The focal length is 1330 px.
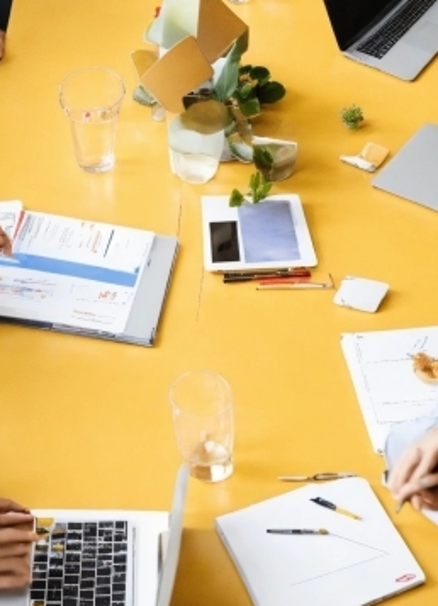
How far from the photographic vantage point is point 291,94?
2488 millimetres

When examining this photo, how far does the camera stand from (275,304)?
6.69 feet

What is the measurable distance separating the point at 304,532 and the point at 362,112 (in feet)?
3.21

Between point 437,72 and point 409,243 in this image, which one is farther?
point 437,72

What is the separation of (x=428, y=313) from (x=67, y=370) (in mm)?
547

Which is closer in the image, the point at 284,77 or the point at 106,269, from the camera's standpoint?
the point at 106,269

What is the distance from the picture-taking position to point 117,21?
2723 mm

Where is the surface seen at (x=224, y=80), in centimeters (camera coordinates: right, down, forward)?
(1, -39, 229)

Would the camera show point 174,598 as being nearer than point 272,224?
Yes

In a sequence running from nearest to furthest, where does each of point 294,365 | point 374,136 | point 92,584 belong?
point 92,584 → point 294,365 → point 374,136

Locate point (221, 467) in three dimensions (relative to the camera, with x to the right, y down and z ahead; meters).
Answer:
(0.00, 0.21, 1.77)

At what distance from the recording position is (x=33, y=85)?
8.33ft

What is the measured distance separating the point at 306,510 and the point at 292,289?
439 millimetres

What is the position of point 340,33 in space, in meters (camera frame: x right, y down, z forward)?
(0.24, -0.53, 2.59)

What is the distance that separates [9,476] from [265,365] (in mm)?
398

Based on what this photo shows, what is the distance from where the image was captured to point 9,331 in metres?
1.99

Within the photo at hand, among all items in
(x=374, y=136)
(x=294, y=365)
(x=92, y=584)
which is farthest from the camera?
(x=374, y=136)

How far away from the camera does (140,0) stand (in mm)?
2791

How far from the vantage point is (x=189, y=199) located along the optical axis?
2.25 meters

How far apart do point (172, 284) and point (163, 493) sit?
43cm

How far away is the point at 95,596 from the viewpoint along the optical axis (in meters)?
1.62

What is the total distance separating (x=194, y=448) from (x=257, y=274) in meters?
0.40

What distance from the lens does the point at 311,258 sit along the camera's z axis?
2098 mm
